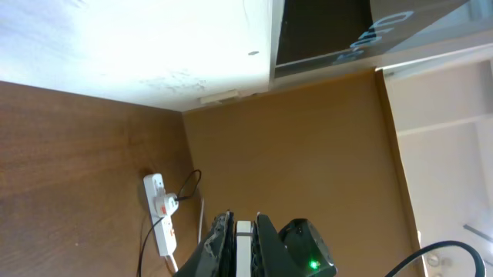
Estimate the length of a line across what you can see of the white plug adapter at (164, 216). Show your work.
Real size ≈ 20.6 cm
Edges: (156, 174), (172, 252)
Apparent size = √((172 - 156)² + (252 - 174)²) = 80 px
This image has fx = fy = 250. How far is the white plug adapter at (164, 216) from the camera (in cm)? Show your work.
Depth = focal length · real size / apparent size = 250 · 20.6 / 80 = 64.4 cm
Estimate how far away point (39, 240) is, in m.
0.333
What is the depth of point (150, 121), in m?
0.727
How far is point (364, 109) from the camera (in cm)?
93.1
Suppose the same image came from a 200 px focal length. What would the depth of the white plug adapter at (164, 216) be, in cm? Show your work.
Depth = focal length · real size / apparent size = 200 · 20.6 / 80 = 51.5 cm
